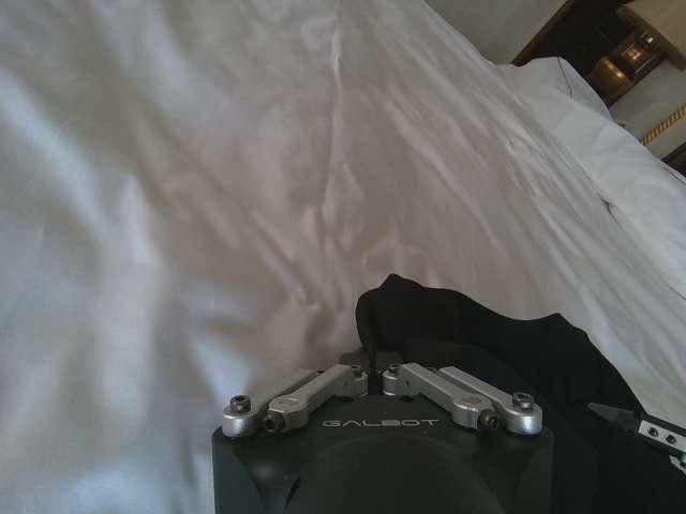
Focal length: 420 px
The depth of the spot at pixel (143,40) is 314 millimeters.
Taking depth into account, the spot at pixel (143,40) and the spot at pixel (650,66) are 2771 millimeters apart.
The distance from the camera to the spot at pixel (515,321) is 342 millimeters.
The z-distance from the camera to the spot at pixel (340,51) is 526 millimeters.
